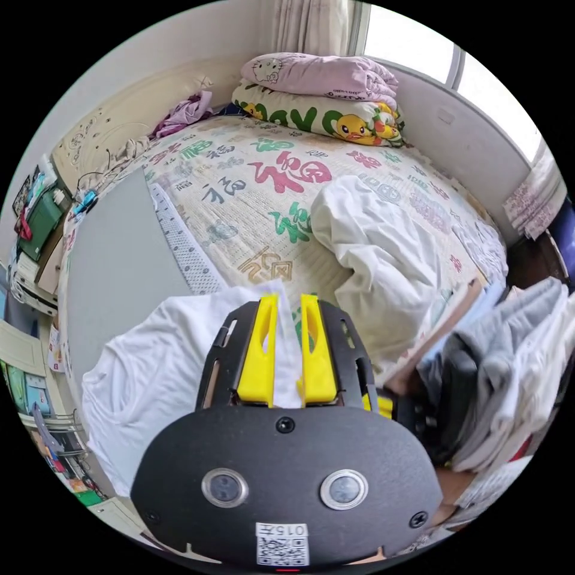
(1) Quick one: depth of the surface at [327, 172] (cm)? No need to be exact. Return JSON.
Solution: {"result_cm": 41}
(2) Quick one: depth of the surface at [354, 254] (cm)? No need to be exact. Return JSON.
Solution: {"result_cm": 20}
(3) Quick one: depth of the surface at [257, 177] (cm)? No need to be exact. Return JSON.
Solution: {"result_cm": 39}
